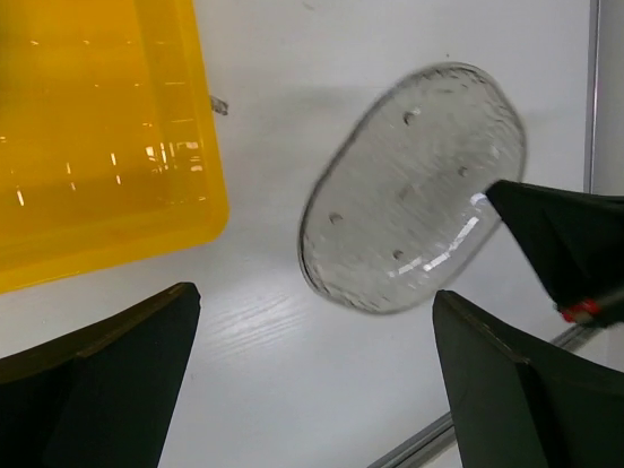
What's the distance from my viewpoint to the point at (x=37, y=433) (centimeters)? Just the number.
7.2
Relative to the camera, is the point at (x=1, y=173) farther off than the point at (x=123, y=389)? (Y/N)
Y.
What's the distance to the point at (x=13, y=65) from the camera position (centimeters)? Just the number.
25.5
What's the camera's distance to the point at (x=135, y=117) (centimeters)? Just the number.
29.3
quick check: the point at (x=44, y=190) or the point at (x=288, y=222) closer to cam?
point at (x=44, y=190)
